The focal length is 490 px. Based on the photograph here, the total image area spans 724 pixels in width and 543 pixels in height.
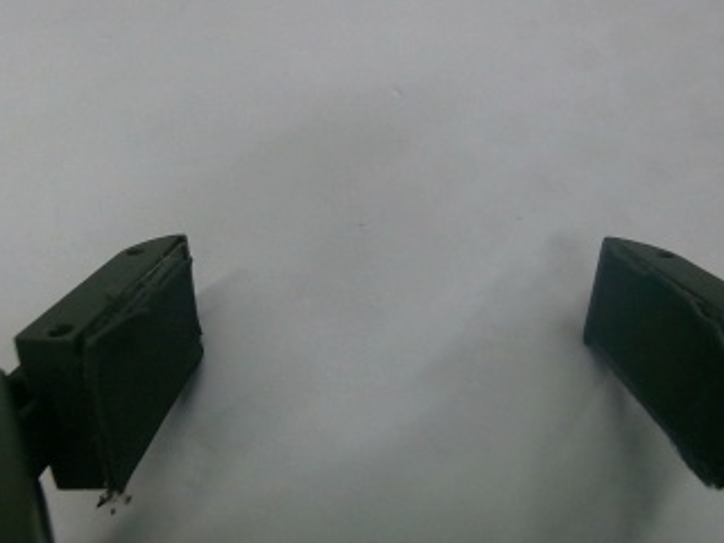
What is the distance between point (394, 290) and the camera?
108 mm

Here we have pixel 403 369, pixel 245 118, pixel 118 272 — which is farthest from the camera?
pixel 245 118

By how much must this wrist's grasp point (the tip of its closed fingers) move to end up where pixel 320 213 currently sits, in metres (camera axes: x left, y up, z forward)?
(0.020, 0.016, 0.004)

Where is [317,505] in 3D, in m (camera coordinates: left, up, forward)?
(0.008, -0.043, 0.090)

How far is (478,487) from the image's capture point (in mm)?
92

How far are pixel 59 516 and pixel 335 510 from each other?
48 millimetres

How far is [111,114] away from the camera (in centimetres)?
12.7

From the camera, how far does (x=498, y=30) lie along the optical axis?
14.2 centimetres

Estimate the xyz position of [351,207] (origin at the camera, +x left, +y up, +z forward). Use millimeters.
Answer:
(2, 15, 117)

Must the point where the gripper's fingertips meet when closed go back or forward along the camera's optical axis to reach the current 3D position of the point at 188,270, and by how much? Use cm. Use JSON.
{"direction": "back", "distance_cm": 2.5}

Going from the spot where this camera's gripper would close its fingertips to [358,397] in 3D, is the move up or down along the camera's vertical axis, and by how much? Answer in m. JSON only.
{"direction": "down", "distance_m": 0.023}

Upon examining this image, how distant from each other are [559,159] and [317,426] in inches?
3.43

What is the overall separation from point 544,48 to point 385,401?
10.9cm

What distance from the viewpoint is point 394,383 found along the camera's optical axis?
10.0 cm

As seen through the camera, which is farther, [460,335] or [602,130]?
[602,130]

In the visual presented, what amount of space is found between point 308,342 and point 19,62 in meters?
0.12

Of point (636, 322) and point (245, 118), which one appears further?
point (245, 118)

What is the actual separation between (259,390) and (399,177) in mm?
60

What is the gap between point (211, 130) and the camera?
125 millimetres

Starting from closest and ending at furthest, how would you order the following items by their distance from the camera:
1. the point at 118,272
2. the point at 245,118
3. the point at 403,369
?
the point at 118,272 < the point at 403,369 < the point at 245,118

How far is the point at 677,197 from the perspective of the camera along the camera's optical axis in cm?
11.9

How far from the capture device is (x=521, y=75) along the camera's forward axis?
5.31 inches

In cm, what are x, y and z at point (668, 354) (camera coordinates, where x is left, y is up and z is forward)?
(-4.6, -1.2, 7.3)

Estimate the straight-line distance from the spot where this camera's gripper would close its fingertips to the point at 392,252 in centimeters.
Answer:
0.7

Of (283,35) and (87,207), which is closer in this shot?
(87,207)

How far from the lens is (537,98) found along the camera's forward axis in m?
0.13

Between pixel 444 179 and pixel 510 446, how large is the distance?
6.2 cm
